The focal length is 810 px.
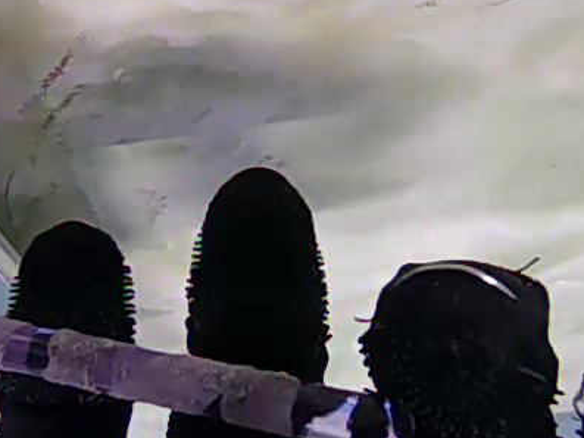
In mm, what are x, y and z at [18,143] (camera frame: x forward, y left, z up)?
(131, 45, 13)

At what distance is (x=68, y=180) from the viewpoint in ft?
0.47

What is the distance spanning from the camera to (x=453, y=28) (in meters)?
0.12

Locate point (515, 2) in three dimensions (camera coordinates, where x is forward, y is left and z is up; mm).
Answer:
(116, -30, 29)

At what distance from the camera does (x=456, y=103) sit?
13.8 centimetres

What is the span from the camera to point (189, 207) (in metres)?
0.16

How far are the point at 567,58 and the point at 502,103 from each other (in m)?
0.01

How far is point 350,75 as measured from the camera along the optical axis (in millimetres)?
127

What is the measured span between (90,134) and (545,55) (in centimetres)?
7.2

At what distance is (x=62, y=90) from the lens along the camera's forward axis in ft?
0.40

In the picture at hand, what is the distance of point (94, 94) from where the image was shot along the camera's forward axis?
0.12 m

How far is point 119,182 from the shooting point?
149 mm

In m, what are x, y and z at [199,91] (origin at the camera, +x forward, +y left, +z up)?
(0.126, 0.015, 0.019)

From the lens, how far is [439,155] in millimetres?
153

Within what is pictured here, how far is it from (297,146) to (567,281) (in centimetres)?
11.6
